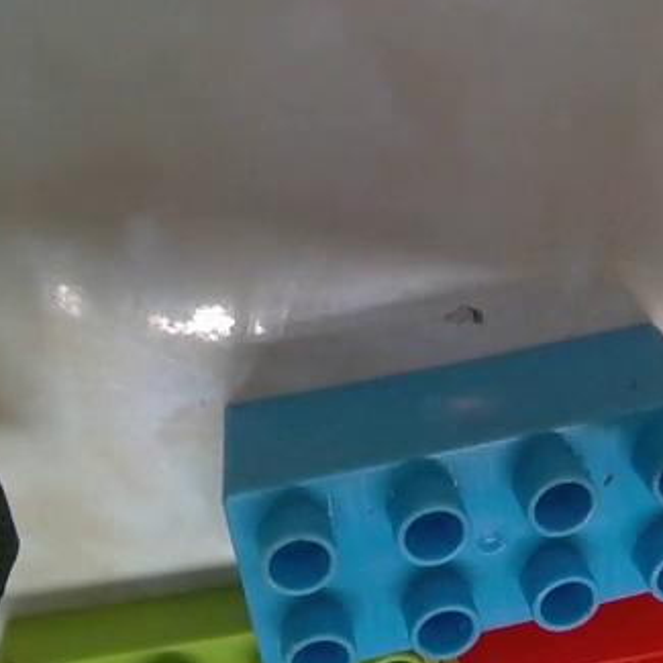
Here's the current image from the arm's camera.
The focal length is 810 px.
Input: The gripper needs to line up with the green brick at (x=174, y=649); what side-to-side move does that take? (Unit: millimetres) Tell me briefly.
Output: About 32mm to the left.
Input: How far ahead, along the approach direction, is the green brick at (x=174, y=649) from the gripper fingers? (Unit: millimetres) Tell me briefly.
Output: Approx. 5mm.
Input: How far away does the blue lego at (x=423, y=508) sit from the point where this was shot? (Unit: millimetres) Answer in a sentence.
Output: That's 94mm.
